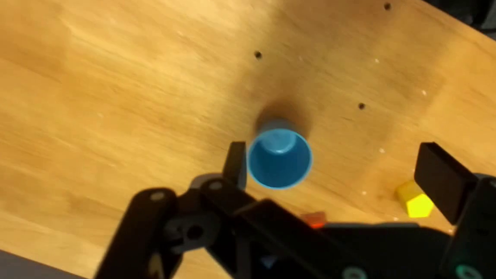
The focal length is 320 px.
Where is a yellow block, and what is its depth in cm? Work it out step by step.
Position in the image: (417, 204)
Endpoints: (404, 183), (425, 217)
Size in the image = √((425 - 404)² + (217 - 183)²) = 40 px
Physical size ≈ 5.8 cm
Distance from the camera = focal length × physical size / size in the image = 320 × 5.8 / 40 = 46.4 cm
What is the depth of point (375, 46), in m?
0.42
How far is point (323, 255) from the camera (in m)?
0.07
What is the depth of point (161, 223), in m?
0.09
